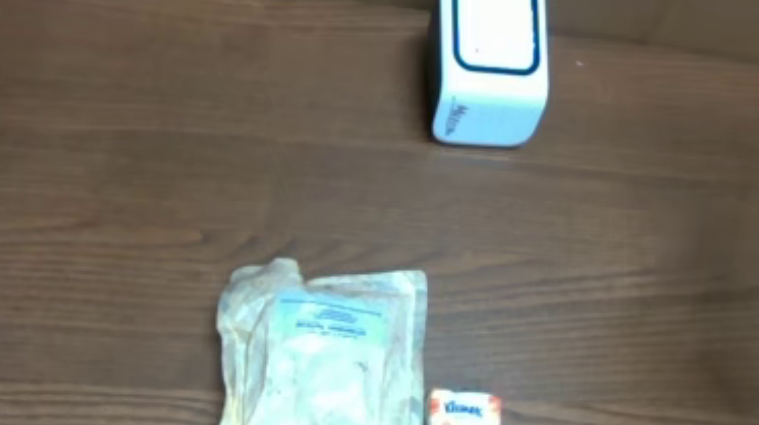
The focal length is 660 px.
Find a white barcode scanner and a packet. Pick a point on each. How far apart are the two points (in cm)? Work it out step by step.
White barcode scanner: at (487, 62), depth ≈ 51.7 cm
Packet: at (464, 411), depth ≈ 44.4 cm
Difference in the image plane ≈ 26.4 cm
Depth difference = 51.7 − 44.4 = 7.3 cm
Straight-line distance = √(difference in the image plane² + depth difference²) = √(26.4² + 7.3²) = 27.4 cm
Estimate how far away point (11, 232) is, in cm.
46.0
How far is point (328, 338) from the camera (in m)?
0.432
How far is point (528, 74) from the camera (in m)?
0.522
